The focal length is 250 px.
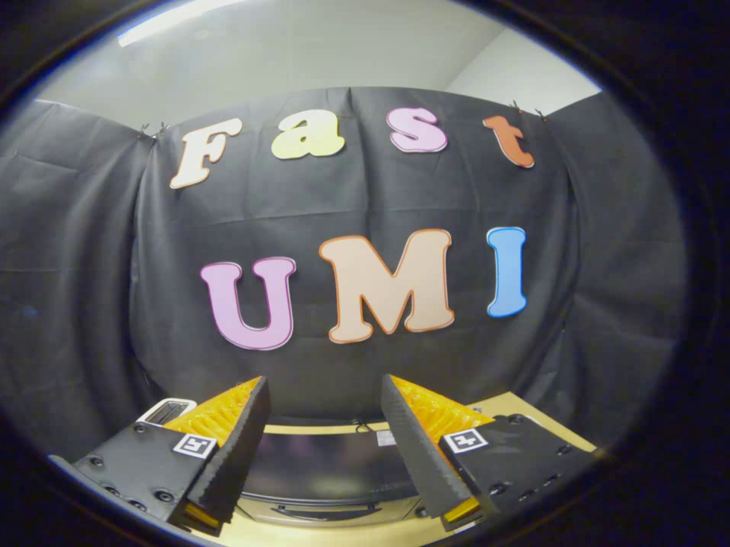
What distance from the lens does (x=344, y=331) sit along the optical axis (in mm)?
649

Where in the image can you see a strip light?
(170, 23)

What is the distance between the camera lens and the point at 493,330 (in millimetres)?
691

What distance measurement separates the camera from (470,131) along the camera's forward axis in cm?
67.4

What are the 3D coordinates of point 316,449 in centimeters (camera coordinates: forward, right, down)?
(39.3, -8.5, 42.7)

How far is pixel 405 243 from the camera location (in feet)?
2.15

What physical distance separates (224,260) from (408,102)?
852mm

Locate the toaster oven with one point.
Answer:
[327,468]

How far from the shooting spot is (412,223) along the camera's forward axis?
65.8 cm

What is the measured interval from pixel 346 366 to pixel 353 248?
14.71 inches

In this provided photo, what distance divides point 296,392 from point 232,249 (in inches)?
20.52

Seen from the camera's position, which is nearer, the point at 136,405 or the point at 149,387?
the point at 136,405

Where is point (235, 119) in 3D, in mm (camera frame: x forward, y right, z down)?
(613, -415, -625)

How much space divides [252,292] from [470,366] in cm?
70.9

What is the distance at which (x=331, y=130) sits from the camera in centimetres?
63.6

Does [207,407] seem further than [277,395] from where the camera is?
No

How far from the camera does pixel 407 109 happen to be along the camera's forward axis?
0.65 metres

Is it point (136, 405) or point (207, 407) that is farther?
point (136, 405)

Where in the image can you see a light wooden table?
[520,410]

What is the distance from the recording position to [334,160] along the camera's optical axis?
63.9 cm

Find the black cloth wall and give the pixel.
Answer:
(64,305)
